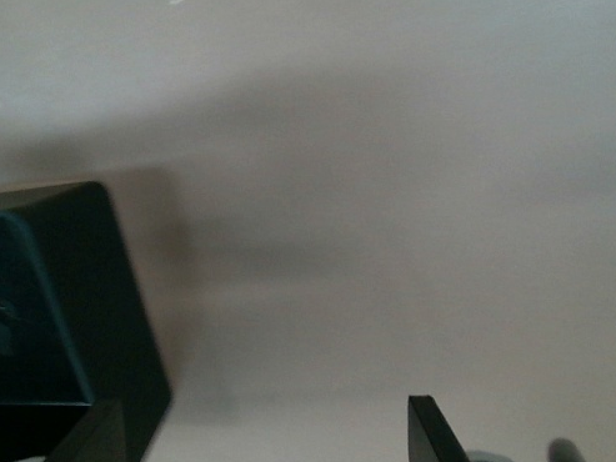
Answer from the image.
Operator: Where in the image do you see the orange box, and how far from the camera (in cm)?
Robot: I'd need a view that shows the orange box, and this one doesn't.
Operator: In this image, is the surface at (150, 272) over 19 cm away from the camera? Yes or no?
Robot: Yes
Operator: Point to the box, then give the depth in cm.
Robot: (9, 315), 39.7 cm
